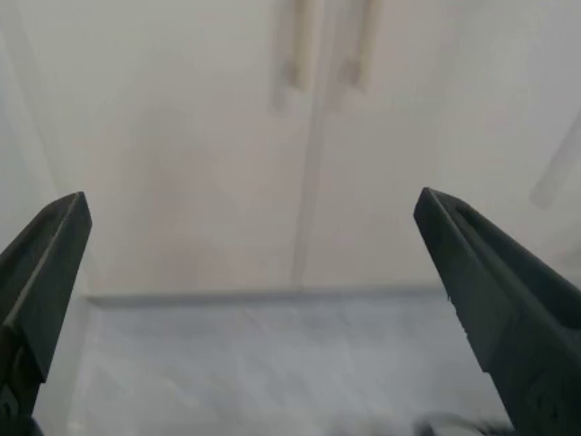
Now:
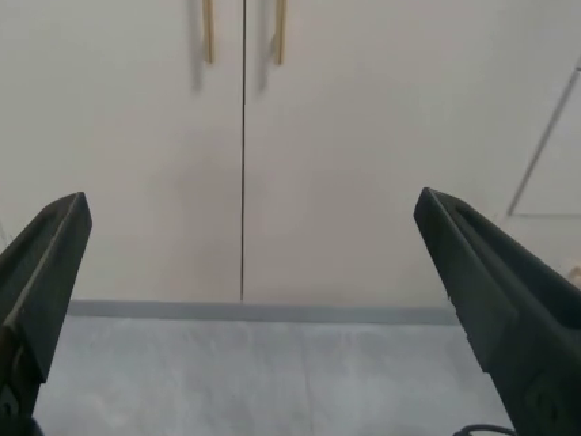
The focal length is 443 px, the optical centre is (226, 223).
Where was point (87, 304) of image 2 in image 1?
[144, 297]
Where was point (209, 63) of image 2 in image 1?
[296, 87]
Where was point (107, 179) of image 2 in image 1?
[187, 188]
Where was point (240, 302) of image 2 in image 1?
[292, 288]
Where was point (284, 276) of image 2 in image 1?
[334, 263]
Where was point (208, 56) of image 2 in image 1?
[293, 80]
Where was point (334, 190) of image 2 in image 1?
[387, 189]
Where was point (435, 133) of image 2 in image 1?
[478, 139]
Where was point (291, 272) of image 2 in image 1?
[340, 260]
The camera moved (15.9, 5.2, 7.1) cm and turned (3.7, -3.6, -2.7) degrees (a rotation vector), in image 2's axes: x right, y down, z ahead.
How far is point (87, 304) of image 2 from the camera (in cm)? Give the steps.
Match in image 1: (144, 297)
Lens distortion: small
With the camera's turn undone = (144, 297) rotated by (-3.7, 3.6, 2.7) degrees = (168, 323)
Disparity in x = 168 − 87 = 81 px
Pixels from centre = 168 − 226 = -58 px
Depth = (focal length × move right − pixels from centre × move ahead) / disparity = (443 × 15.9 − (-58) × 7.1) / 81 = (7043.7 − (-411.8)) / 81 = 7455.5 / 81 = 92.0 cm
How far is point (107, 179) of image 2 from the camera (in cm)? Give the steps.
Match in image 1: (187, 188)
Lens distortion: small
With the camera's turn undone = (187, 188) rotated by (-3.7, 3.6, 2.7) degrees = (216, 216)
Disparity in x = 216 − 107 = 109 px
Pixels from centre = 216 − 226 = -10 px
Depth = (focal length × move right − pixels from centre × move ahead) / disparity = (443 × 15.9 − (-10) × 7.1) / 109 = (7043.7 − (-71)) / 109 = 7114.7 / 109 = 65.3 cm
